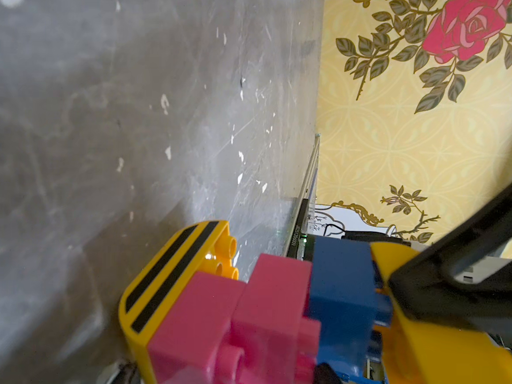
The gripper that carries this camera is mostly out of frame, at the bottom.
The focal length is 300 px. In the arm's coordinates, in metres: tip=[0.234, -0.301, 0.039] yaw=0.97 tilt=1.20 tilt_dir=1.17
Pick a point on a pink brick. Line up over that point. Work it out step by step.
Pink brick: at (191, 346)
Spot straight below the gripper: (218, 380)
Offset right in the image ≈ -0.012 m
Offset up in the image ≈ 0.021 m
Image right, in the arm's axes = (cos(yaw), sin(yaw)) = (cos(0.97), sin(0.97)) = (0.565, 0.825)
Image up, in the arm's axes = (-sin(yaw), cos(yaw)) = (-0.825, 0.565)
Move = offset right × image right + offset up × image up = -0.012 × (0.565, 0.825) + 0.021 × (-0.825, 0.565) = (-0.024, 0.002) m
New position = tip + move = (0.234, -0.301) + (-0.024, 0.002) = (0.210, -0.299) m
Distance to move = √((-0.024)² + 0.002²) = 0.024 m
Already lined up (within 0.02 m)? 0.024 ≥ 0.02, so no
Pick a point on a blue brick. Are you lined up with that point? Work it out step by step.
Blue brick: at (339, 294)
Spot straight below the gripper: (218, 380)
Offset right in the image ≈ 0.017 m
Offset up in the image ≈ 0.027 m
Image right, in the arm's axes = (cos(yaw), sin(yaw)) = (cos(0.97), sin(0.97)) = (0.565, 0.825)
Image up, in the arm's axes = (-sin(yaw), cos(yaw)) = (-0.825, 0.565)
Move = offset right × image right + offset up × image up = 0.017 × (0.565, 0.825) + 0.027 × (-0.825, 0.565) = (-0.013, 0.029) m
New position = tip + move = (0.234, -0.301) + (-0.013, 0.029) = (0.221, -0.272) m
Distance to move = √((-0.013)² + 0.029²) = 0.032 m
Lined up (within 0.02 m)? 0.032 ≥ 0.02, so no
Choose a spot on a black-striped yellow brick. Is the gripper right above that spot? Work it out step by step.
Black-striped yellow brick: at (158, 287)
Spot straight below the gripper: (218, 380)
Offset right in the image ≈ 0.001 m
Offset up in the image ≈ 0.026 m
Image right, in the arm's axes = (cos(yaw), sin(yaw)) = (cos(0.97), sin(0.97)) = (0.565, 0.825)
Image up, in the arm's axes = (-sin(yaw), cos(yaw)) = (-0.825, 0.565)
Move = offset right × image right + offset up × image up = 0.001 × (0.565, 0.825) + 0.026 × (-0.825, 0.565) = (-0.021, 0.016) m
New position = tip + move = (0.234, -0.301) + (-0.021, 0.016) = (0.213, -0.285) m
Distance to move = √((-0.021)² + 0.016²) = 0.026 m
Lined up (within 0.02 m)? 0.026 ≥ 0.02, so no
